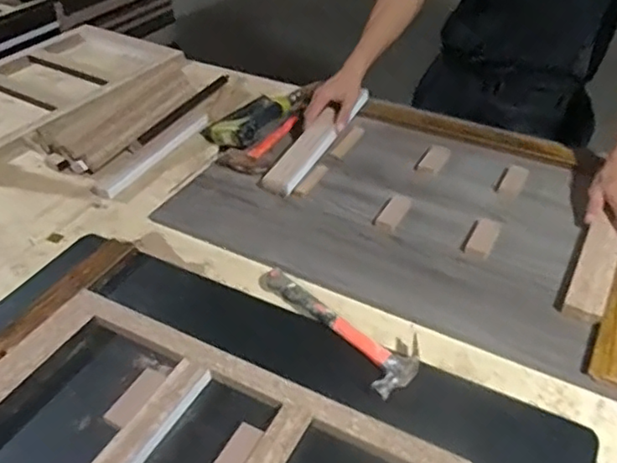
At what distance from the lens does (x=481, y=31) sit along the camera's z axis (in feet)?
3.881

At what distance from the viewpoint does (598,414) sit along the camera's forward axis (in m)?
0.722

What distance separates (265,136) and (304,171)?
0.155m

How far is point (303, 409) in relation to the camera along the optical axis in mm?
703

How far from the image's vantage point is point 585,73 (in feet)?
3.809

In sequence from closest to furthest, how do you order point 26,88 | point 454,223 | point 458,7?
point 454,223, point 458,7, point 26,88

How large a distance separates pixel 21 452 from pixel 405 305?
533mm

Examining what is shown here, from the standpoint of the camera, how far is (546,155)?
112.8 centimetres

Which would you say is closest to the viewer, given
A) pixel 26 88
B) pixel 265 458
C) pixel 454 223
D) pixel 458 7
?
pixel 265 458

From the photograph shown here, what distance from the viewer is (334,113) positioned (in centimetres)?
114.8

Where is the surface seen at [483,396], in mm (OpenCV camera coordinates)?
(219, 206, 750)

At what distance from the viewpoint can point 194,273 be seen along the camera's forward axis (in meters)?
0.930

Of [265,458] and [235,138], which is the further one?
[235,138]

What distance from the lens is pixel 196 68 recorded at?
152.4 centimetres

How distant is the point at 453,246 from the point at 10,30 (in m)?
2.015

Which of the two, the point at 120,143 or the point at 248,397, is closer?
the point at 248,397

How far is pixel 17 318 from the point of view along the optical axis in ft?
2.755

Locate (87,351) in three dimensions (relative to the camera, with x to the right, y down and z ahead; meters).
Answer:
(-0.294, 0.160, 0.796)

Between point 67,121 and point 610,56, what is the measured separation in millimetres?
1061

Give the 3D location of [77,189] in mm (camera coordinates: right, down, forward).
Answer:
(-437, -78, 1132)

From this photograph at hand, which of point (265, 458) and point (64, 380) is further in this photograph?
point (64, 380)

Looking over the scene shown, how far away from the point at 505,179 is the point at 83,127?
0.815 meters

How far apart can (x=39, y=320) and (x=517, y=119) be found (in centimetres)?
95.1
